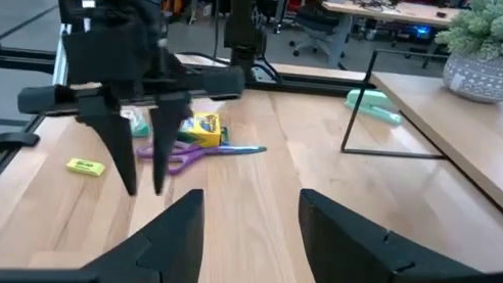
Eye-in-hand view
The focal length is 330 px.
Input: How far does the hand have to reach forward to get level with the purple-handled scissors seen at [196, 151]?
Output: Still 380 millimeters.
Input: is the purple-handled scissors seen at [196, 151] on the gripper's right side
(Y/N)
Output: N.
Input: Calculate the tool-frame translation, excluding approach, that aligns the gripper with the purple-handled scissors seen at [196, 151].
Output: Move 46 millimeters to the left and 135 millimeters down.
